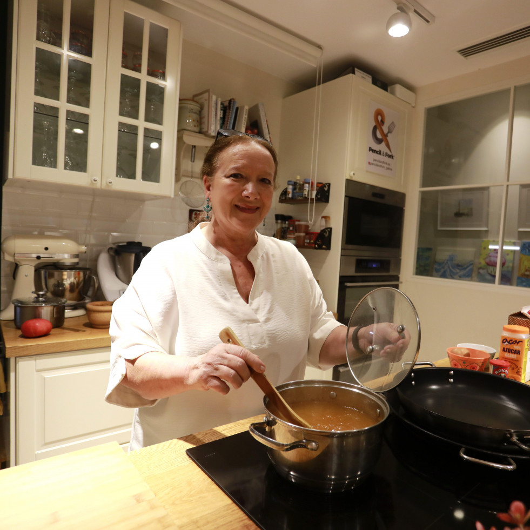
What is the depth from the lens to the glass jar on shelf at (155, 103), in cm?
216.0
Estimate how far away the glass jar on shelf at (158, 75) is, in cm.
215.6
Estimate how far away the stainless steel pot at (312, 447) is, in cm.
56.3
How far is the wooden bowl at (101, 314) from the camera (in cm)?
189.0
